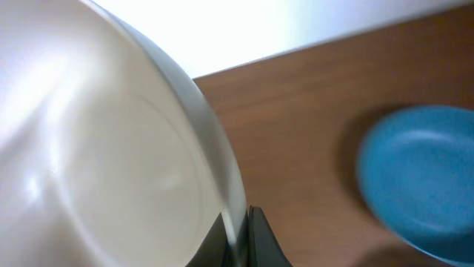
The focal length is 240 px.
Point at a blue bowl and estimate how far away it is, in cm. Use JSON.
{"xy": [415, 164], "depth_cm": 35.4}
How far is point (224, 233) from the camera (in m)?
0.072
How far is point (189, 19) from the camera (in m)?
0.441
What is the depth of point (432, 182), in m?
0.339
